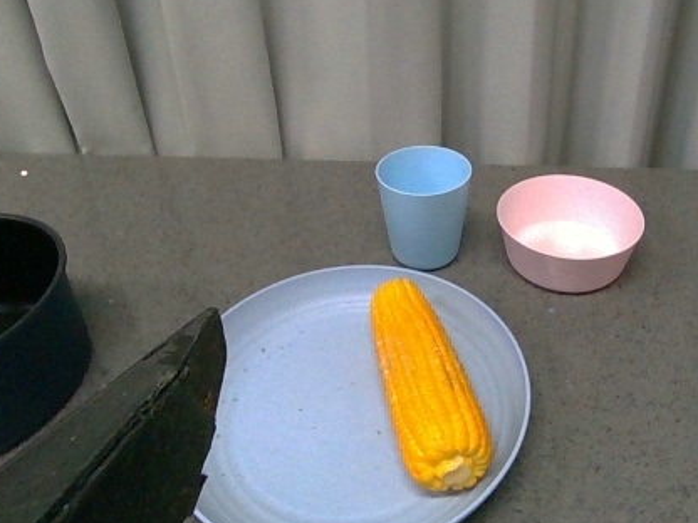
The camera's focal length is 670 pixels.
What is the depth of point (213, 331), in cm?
9.5
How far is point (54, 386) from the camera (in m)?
0.429
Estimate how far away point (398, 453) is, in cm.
40.1
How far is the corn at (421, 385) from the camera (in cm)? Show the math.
Physical size ~ 4.9 cm
Endpoints: (386, 396), (465, 373)
Size in the image = sqrt((465 - 386)**2 + (396 - 373)**2) = 82 px
Distance = focal length * physical size / size in the image = 670 * 4.9 / 82 = 40.0 cm
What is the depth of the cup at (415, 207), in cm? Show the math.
Physical size ~ 6.5 cm
Endpoints: (383, 207), (465, 207)
Size in the image = 465 - 383 = 82 px
Distance = focal length * physical size / size in the image = 670 * 6.5 / 82 = 53.1 cm
